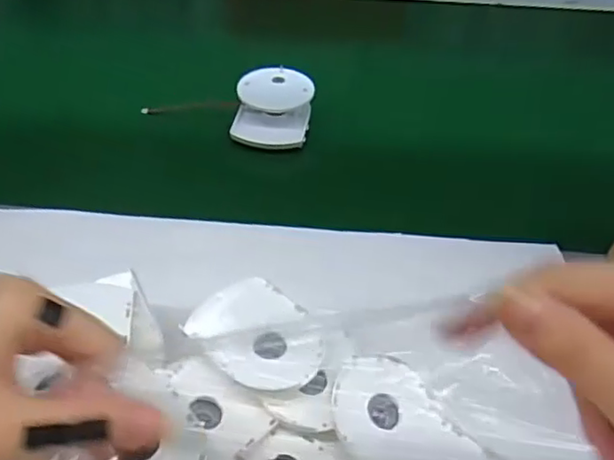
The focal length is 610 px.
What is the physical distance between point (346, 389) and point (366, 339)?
0.118 ft

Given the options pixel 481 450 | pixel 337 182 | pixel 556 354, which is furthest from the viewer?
pixel 337 182

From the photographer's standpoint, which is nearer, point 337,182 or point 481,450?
point 481,450

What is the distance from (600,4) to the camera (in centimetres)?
74.7

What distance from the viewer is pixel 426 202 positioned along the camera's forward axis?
0.781m

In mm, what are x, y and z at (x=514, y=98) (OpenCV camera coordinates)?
(243, -155, 733)

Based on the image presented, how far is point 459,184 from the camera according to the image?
2.513 ft

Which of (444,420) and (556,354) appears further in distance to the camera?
(444,420)

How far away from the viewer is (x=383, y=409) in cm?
32.1

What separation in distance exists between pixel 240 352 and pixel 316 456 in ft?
0.211

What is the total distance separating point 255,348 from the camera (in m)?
0.324

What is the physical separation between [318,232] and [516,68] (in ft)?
1.404

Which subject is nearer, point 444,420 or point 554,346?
point 554,346

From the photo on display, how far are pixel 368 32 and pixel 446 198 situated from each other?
0.758 feet

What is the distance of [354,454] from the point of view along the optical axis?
303 mm

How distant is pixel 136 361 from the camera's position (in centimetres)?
31.6

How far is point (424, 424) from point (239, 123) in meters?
0.287

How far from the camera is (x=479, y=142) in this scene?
2.477ft

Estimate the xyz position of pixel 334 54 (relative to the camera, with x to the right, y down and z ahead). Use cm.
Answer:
(3.5, -22.7, 78.8)

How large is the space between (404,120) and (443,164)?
0.244 feet

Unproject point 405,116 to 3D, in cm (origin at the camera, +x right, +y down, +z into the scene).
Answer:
(12.4, -14.5, 78.4)

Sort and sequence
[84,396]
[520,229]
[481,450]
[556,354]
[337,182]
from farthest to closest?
[337,182]
[520,229]
[481,450]
[84,396]
[556,354]

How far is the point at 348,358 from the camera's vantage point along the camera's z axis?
1.089ft
